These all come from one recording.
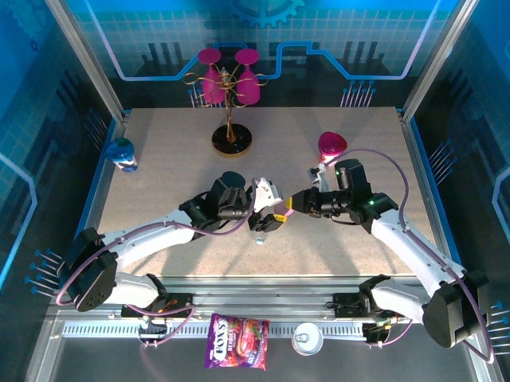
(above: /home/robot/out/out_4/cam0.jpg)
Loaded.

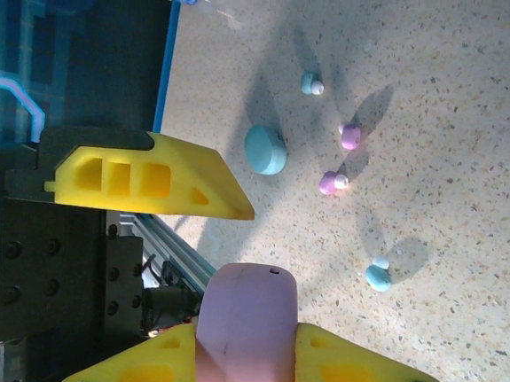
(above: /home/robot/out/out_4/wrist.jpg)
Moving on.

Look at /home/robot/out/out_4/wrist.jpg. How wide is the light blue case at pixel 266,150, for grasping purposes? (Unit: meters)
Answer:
About 0.043 m.
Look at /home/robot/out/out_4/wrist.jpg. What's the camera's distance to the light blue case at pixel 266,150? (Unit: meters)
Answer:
About 0.362 m.
